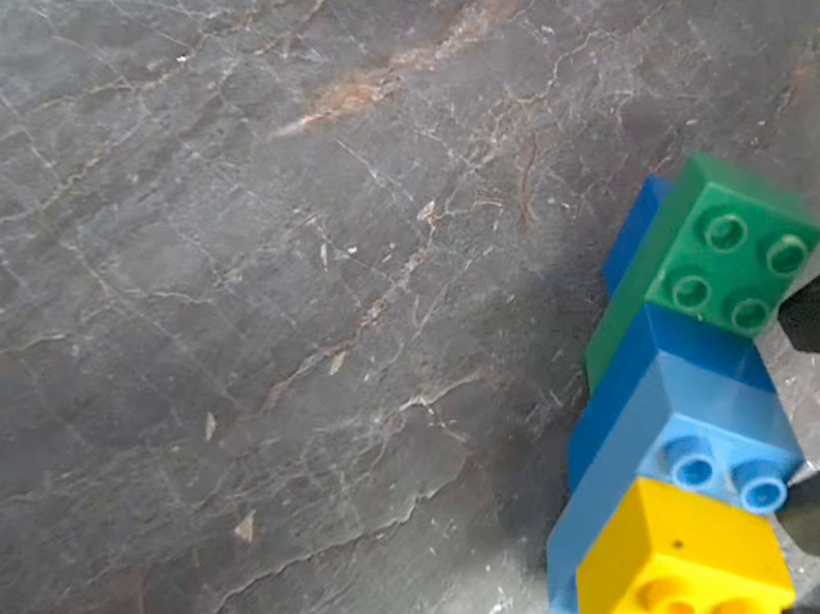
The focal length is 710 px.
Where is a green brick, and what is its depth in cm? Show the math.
Location: (729, 242)
Opposite edges: (635, 258), (762, 327)
Size in pixels = sqrt((762 - 635)^2 + (327 - 258)^2) = 145 px
True size ≈ 3.5 cm
Depth = focal length * true size / size in pixels = 710 * 3.5 / 145 = 17.1 cm
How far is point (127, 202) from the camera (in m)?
0.181
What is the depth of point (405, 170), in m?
0.205
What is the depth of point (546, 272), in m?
0.209
